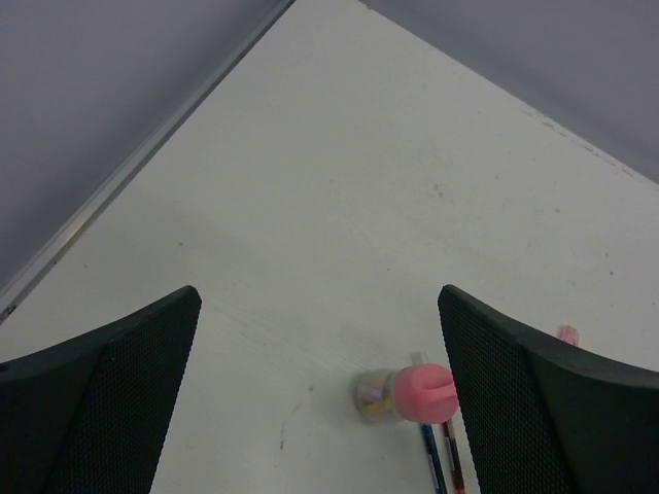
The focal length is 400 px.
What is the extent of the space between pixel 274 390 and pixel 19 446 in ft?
1.060

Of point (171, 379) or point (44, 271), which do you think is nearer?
point (171, 379)

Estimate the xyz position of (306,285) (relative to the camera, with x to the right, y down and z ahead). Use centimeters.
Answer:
(-3.1, 3.7, 41.9)

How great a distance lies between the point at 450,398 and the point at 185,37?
1.515 ft

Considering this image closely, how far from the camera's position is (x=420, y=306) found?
0.444 metres

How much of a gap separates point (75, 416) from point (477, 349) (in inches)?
3.91

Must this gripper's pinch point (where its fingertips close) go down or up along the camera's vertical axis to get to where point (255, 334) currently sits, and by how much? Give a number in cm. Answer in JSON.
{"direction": "down", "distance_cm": 5.8}

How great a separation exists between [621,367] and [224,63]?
53.7 cm

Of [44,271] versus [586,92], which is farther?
[586,92]

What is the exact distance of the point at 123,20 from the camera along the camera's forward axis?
352 millimetres

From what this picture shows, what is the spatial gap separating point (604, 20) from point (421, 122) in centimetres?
27.2

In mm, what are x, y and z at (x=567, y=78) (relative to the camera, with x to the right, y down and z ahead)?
(353, -261, 604)

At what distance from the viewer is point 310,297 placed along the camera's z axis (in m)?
0.416

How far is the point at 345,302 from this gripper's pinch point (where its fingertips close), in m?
0.278

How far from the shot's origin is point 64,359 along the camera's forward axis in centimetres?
8.4

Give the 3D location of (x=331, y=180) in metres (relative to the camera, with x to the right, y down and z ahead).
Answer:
(-0.006, -0.082, 0.474)

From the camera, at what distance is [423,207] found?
0.495m

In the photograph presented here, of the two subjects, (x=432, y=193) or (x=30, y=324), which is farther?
(x=432, y=193)

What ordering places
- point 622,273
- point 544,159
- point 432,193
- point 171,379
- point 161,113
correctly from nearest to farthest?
point 171,379 < point 161,113 < point 432,193 < point 622,273 < point 544,159

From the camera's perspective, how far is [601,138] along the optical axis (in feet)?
2.090

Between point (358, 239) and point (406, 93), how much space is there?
244 millimetres

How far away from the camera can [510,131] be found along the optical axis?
586mm

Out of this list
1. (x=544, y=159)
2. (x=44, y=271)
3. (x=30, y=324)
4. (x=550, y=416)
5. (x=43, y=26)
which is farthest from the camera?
(x=544, y=159)

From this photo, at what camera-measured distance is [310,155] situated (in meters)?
0.480

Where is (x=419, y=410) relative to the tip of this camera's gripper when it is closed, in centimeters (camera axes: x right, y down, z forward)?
(6.6, 8.7, 12.9)

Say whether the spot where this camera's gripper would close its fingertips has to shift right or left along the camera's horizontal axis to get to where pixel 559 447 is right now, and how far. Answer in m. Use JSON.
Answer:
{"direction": "right", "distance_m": 0.050}

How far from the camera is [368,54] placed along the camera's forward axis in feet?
1.868
